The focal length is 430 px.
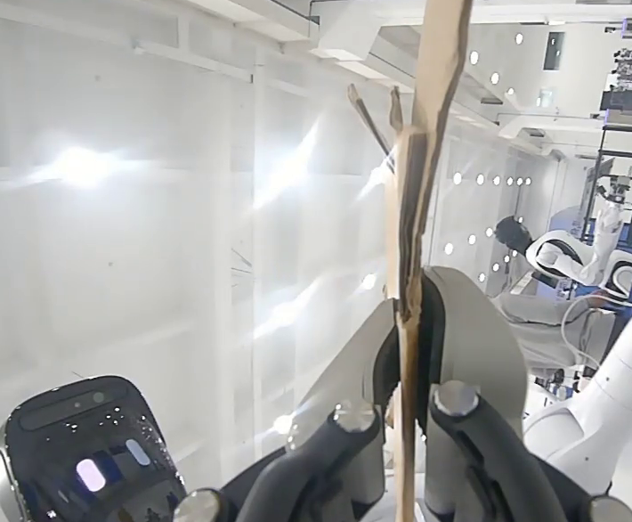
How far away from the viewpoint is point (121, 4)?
374.0 centimetres

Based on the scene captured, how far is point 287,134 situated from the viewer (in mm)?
4755

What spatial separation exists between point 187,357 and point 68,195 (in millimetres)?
1664

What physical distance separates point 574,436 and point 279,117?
4599 millimetres

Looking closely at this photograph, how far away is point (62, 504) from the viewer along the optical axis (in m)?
0.443

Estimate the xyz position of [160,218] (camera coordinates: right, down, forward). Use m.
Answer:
(-1.281, -0.376, 3.992)

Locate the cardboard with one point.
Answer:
(435, 69)

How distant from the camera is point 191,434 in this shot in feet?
13.687

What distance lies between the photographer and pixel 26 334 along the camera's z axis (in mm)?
3384

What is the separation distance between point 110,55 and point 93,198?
1138 millimetres

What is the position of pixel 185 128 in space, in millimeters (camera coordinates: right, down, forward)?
(-1101, -1194, 4131)

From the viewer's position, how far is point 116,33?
12.213 feet

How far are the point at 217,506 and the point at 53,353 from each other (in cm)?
398.5

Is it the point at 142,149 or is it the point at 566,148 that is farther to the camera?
the point at 566,148

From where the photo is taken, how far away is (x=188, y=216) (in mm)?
4149

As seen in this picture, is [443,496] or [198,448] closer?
[443,496]

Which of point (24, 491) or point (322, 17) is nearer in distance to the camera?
point (24, 491)

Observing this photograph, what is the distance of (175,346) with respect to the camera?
4.094 metres
